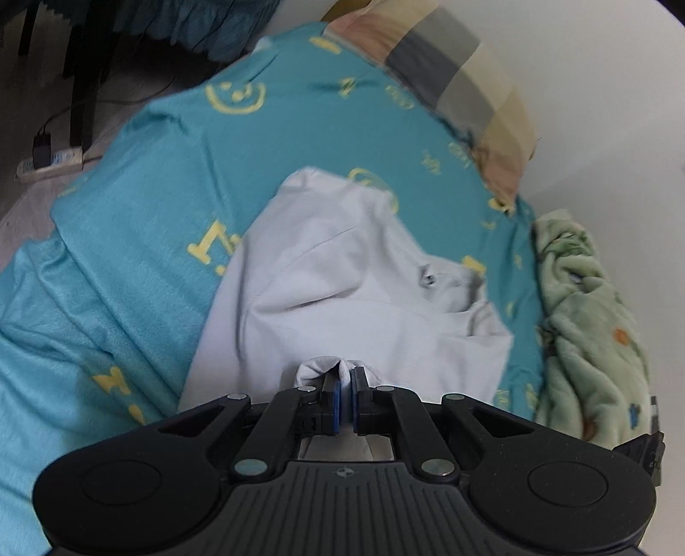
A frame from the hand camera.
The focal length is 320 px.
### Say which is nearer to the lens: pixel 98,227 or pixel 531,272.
pixel 98,227

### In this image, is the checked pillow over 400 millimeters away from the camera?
yes

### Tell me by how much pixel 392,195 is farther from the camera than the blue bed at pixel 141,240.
219 millimeters

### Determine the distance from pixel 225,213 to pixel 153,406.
146 millimeters

